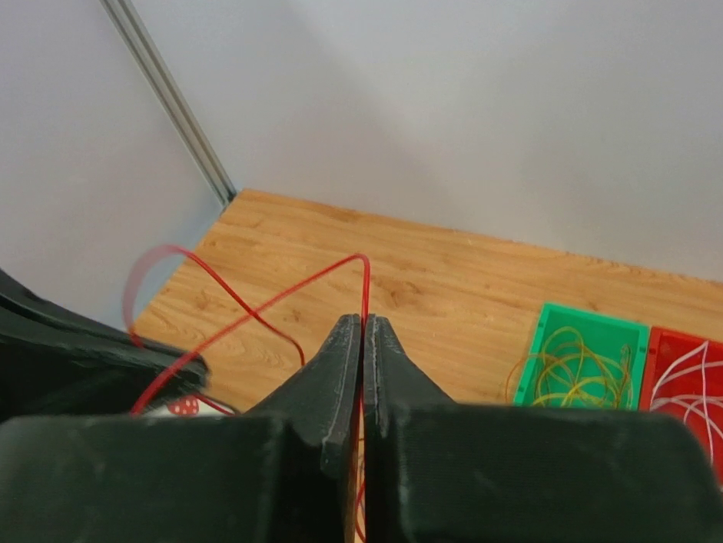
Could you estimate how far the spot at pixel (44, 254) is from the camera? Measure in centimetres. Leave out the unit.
77.0
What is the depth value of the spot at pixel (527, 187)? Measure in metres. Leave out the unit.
0.693
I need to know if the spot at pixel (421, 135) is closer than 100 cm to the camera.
Yes
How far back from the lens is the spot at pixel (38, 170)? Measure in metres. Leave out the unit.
0.735
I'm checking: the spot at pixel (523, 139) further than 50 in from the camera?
No
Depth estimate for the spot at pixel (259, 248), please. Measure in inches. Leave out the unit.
36.1
